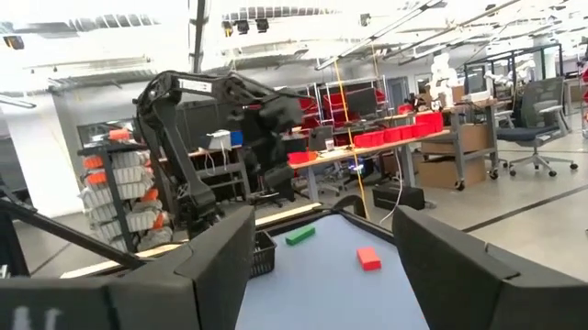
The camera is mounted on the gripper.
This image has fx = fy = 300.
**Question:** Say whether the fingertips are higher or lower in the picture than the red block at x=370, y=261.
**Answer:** higher

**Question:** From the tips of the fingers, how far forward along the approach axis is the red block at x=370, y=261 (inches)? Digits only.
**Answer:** 12.4

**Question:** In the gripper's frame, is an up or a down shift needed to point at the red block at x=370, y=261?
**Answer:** down

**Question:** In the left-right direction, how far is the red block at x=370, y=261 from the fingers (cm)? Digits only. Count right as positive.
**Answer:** 11.6

